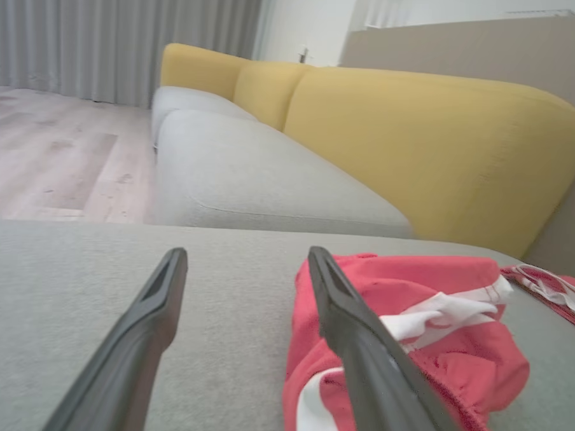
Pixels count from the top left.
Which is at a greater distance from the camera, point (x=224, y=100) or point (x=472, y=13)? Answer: I'd go with point (x=224, y=100).
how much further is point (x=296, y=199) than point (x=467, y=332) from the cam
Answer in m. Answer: Approximately 0.44 m.
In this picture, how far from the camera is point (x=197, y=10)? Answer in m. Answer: Maybe 3.11 m.
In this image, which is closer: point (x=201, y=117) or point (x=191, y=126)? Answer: Closer: point (x=191, y=126)
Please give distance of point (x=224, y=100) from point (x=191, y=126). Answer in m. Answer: My estimate is 1.16 m.
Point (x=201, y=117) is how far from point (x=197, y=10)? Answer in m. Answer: ~2.60 m
